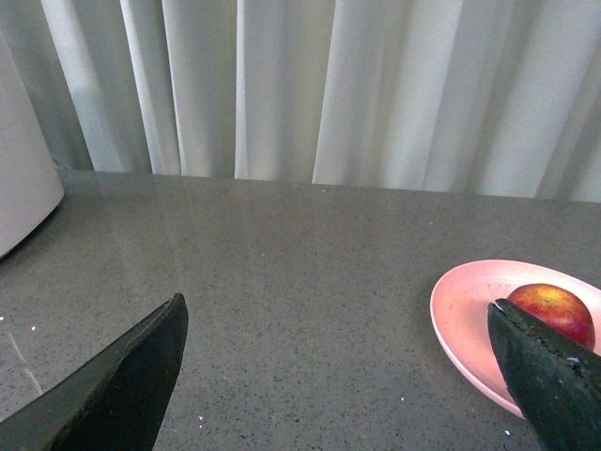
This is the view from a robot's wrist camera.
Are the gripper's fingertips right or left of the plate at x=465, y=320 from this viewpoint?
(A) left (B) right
A
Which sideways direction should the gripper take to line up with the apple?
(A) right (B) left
A
